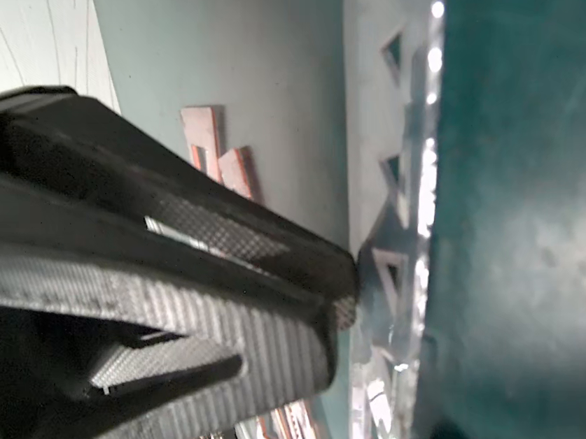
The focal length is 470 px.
- quick q: the spot at (36,13) farther from cam than the spot at (295,16)? Return a boolean.
- true
- Which of these two is further from the camera: the spot at (124,139), the spot at (443,149)?
- the spot at (124,139)
- I'm trying to figure out if the spot at (493,226) or the spot at (32,75) is closer to the camera. Which?
- the spot at (493,226)
- The spot at (489,400): less than 4.4 cm from camera? Return a boolean.
- false
